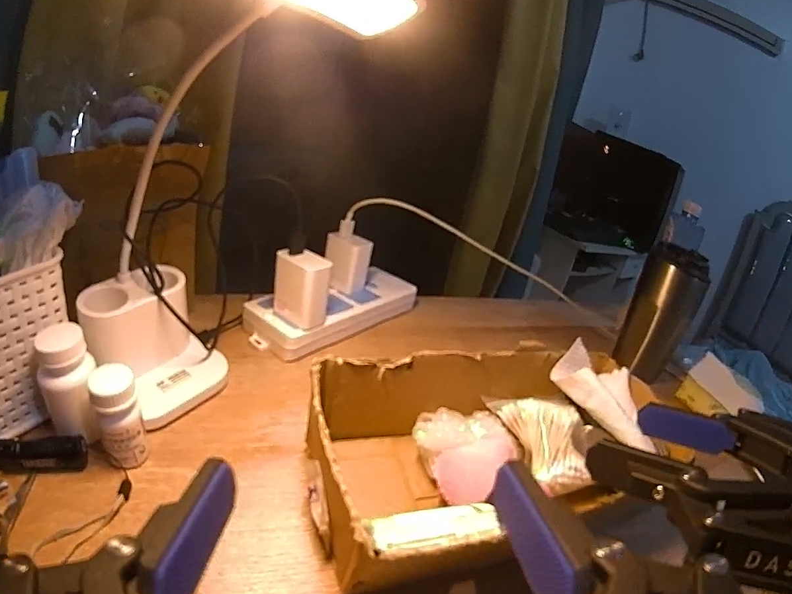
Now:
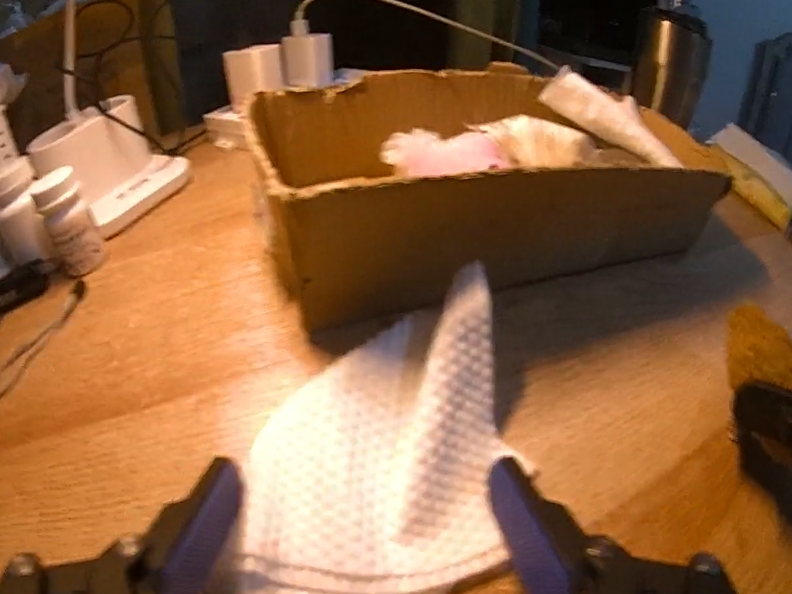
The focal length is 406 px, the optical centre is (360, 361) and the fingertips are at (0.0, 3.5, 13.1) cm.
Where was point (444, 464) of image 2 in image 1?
out of view
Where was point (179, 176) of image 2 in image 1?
[219, 382]
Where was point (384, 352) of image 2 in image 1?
out of view
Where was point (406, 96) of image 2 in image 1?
[443, 375]
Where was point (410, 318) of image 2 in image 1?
out of view
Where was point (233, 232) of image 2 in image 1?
[273, 472]
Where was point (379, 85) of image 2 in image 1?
[423, 364]
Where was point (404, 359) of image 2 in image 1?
out of view
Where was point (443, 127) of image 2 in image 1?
[465, 402]
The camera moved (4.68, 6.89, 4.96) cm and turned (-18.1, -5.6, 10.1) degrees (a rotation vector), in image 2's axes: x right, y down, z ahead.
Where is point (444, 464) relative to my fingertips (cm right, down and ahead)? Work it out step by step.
Same point in image 1: out of view, so can't triangulate
Depth ≈ 11.8 cm
Right of the camera = (x - centre x) · depth / focal length = (444 - 360) · 11.8 / 406 = 2.4 cm
Down from the camera = (y - centre y) · depth / focal length = (464 - 361) · 11.8 / 406 = 3.0 cm
From the fingertips = (right, down, depth) - fingertips = (2.4, 3.0, 11.8) - (0.0, 3.5, 13.1) = (2.4, -0.5, -1.3) cm
Between the fingers? maybe
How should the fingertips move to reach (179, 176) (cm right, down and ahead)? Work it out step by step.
Same point in image 1: (219, 382)
Lens distortion: too large to triangulate
Depth ≈ 24.5 cm
Right of the camera ≈ -12.8 cm
Down from the camera ≈ -13.0 cm
From the fingertips = (right, down, depth) - fingertips = (-12.8, -13.0, 24.5) - (0.0, 3.5, 13.1) = (-12.8, -16.5, 11.4) cm
Between the fingers? no
